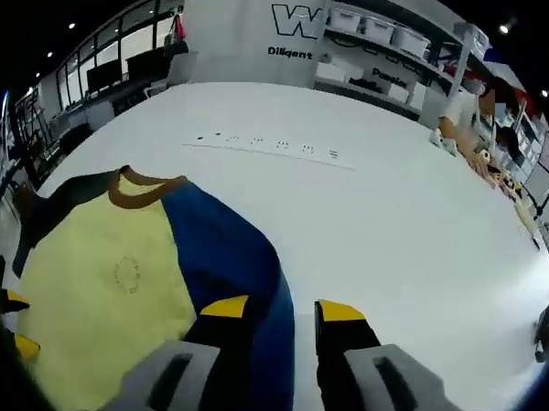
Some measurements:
Q1. Tell me the distance from the camera to point (333, 137). (Unit: centimeters) Number only.
A1. 35.0

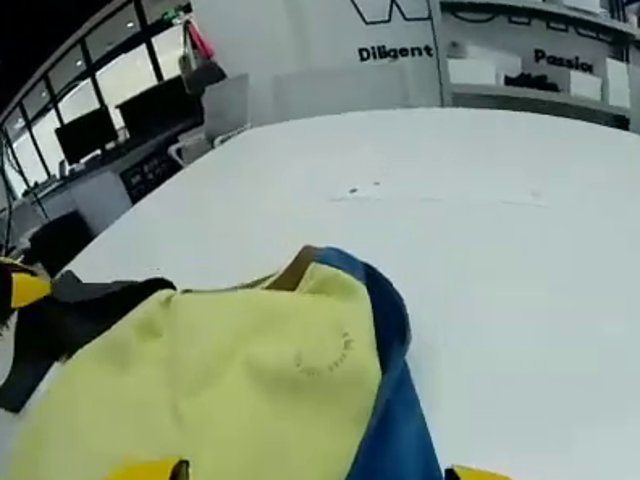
Q2. Tell me the distance from the camera to point (167, 141). (Unit: centimeters) Number only.
A2. 213.6

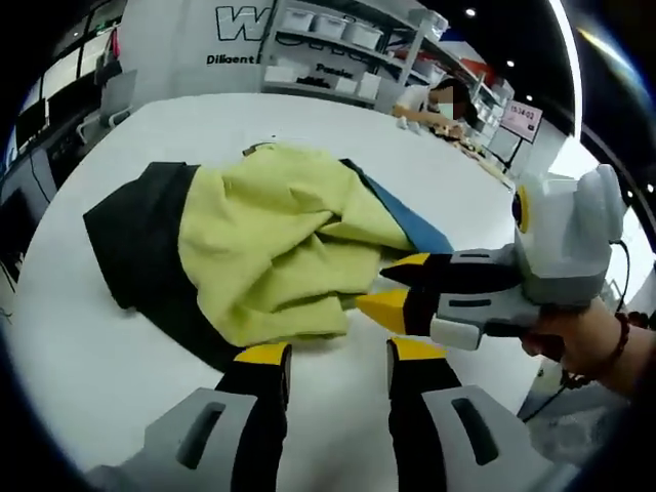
Q3. Tell me the distance from the camera to point (312, 171). (Unit: centimeters) Number only.
A3. 25.5

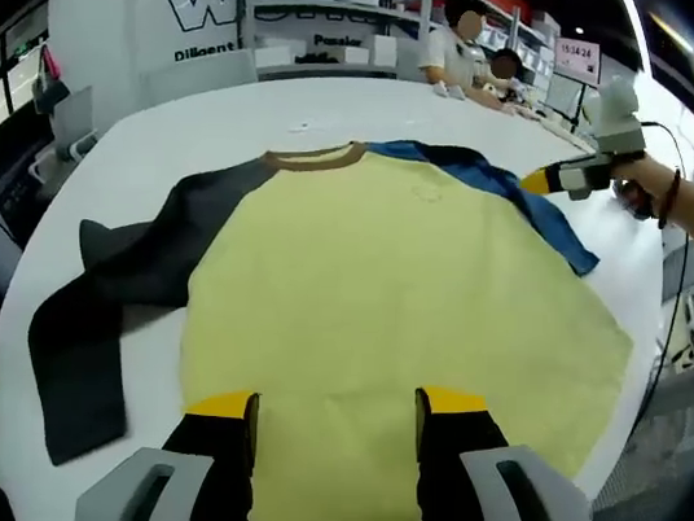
Q4. Tell me the distance from the camera to point (139, 359). (Unit: centimeters) Number only.
A4. 13.4

